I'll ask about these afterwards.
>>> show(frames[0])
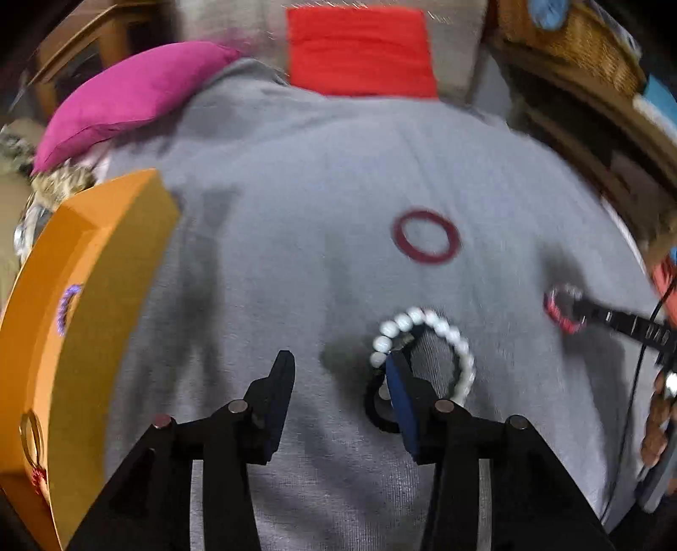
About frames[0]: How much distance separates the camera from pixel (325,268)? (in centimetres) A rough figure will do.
18 cm
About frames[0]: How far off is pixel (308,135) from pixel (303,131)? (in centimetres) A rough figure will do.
2 cm
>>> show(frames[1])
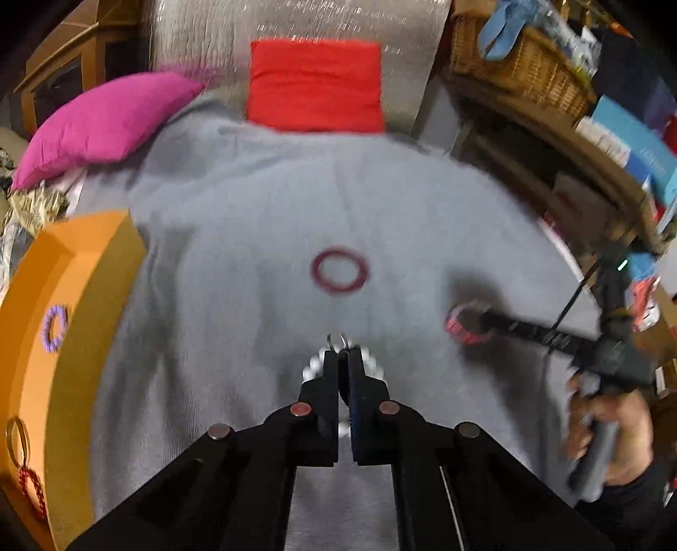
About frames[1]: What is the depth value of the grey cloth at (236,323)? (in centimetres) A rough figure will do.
21 cm
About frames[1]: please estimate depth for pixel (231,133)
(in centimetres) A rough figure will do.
41 cm
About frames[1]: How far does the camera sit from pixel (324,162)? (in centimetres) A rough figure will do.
41 cm
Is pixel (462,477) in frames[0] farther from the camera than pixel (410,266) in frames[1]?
no
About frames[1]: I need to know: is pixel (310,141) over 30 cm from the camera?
yes
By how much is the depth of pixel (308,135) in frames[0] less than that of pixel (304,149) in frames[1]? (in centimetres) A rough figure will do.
14 cm
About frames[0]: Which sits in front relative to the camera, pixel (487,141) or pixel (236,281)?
pixel (236,281)
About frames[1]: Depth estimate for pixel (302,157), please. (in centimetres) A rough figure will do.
41 cm
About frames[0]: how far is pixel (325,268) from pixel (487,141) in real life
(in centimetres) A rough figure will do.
37 cm
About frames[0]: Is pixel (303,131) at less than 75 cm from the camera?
yes
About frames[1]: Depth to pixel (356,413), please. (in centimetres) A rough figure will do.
7 cm
